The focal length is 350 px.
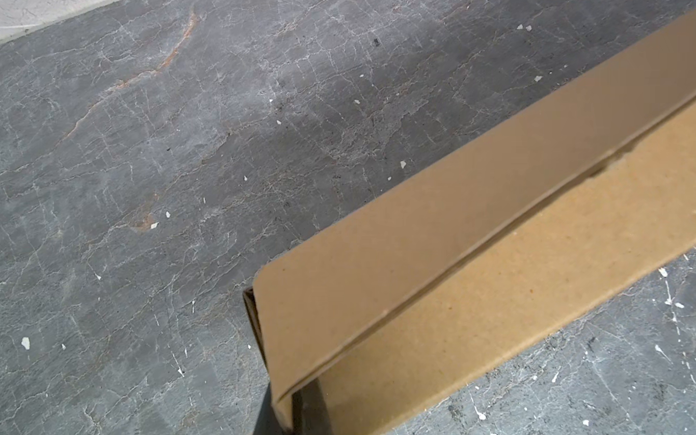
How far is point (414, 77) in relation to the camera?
30.5 cm

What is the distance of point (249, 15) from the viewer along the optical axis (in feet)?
1.069

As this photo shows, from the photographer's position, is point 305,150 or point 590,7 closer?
point 305,150

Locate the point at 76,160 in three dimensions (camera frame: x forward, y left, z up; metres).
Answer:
(0.281, 0.248, 0.049)

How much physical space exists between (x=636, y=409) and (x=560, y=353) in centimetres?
4.5

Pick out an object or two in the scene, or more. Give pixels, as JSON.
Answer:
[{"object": "cardboard", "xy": [496, 236]}]

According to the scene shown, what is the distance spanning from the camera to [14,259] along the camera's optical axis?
0.256m

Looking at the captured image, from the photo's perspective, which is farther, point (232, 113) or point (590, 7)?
point (590, 7)

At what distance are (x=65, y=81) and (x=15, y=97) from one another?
0.183ft

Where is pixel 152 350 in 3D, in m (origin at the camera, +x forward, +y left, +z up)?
(0.241, 0.144, -0.091)

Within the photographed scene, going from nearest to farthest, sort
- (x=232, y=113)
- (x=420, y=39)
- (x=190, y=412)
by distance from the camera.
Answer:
(x=190, y=412) < (x=232, y=113) < (x=420, y=39)

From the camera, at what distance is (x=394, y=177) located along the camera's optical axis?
0.912ft

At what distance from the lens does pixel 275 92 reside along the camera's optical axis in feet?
0.985

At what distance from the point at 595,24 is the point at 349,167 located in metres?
0.236

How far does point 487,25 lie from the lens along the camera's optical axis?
1.049 ft

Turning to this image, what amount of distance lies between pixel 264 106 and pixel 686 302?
31.9cm

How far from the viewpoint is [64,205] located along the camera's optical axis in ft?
0.884

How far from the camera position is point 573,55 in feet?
1.022
